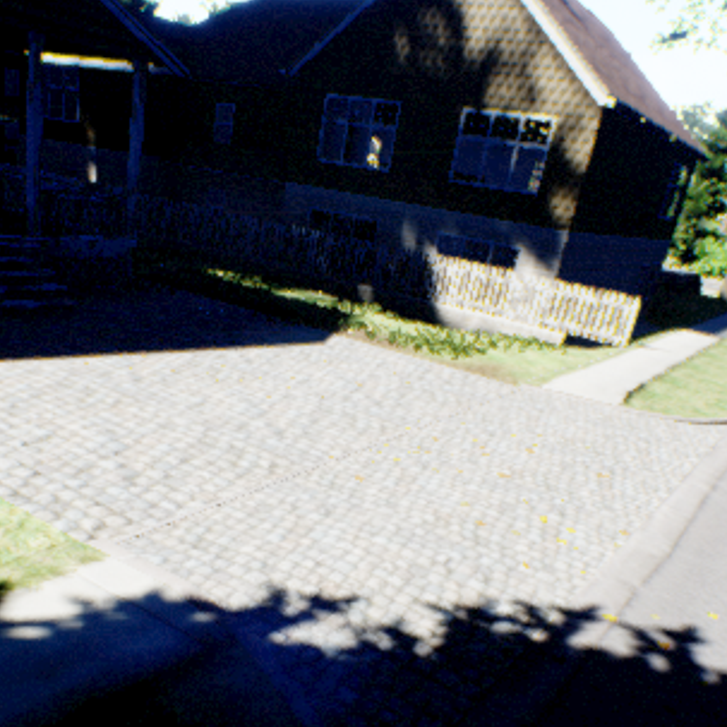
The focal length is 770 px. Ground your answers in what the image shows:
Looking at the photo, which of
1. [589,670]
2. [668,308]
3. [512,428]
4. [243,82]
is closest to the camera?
[589,670]

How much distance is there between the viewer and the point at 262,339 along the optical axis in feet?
48.2

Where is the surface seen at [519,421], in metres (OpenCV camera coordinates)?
(2.35, 0.96, 12.01)

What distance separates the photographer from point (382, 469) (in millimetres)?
8888

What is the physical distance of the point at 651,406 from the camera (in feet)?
47.0

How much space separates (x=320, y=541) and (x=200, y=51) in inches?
1392

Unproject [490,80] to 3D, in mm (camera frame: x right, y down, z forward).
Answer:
(3567, -7935, 24639)

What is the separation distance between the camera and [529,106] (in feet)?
79.2

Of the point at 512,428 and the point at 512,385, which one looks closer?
the point at 512,428

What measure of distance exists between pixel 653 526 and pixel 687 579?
47.8 inches

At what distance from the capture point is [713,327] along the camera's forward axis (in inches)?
1131

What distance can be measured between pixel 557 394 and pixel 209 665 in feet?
34.9

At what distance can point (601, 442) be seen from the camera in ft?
37.8

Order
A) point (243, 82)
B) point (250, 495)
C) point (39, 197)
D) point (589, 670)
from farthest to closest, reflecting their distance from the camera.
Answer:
point (243, 82) → point (39, 197) → point (250, 495) → point (589, 670)

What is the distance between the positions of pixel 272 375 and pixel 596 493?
5.32 metres

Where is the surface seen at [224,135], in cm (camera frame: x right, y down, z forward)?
(-823, -1275, 4697)

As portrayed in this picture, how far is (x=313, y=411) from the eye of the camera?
35.2 ft

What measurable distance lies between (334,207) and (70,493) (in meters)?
21.8

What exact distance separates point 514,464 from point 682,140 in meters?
26.1

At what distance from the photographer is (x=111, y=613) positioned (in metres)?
4.91

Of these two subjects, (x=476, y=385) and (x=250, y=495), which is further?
(x=476, y=385)

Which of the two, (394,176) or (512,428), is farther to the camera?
(394,176)

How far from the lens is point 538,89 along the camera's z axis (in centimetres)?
2397
